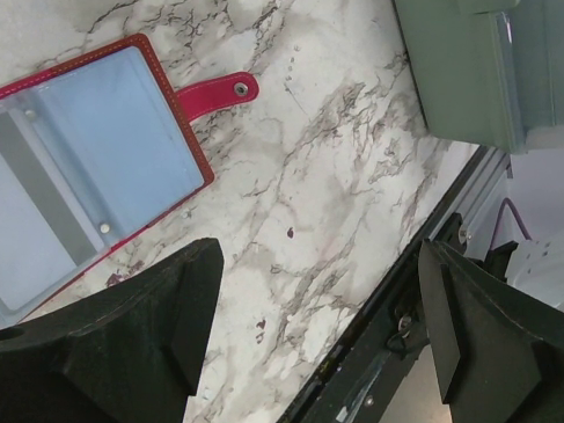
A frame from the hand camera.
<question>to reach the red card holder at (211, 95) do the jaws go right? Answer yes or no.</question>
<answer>no</answer>
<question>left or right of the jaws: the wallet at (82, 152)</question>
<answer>left</answer>
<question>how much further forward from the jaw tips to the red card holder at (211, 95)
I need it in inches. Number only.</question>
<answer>6.4</answer>
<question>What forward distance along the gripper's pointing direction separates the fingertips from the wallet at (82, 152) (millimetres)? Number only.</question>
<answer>92</answer>
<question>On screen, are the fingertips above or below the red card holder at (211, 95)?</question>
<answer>below</answer>
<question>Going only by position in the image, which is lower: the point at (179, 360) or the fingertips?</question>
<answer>the point at (179, 360)</answer>
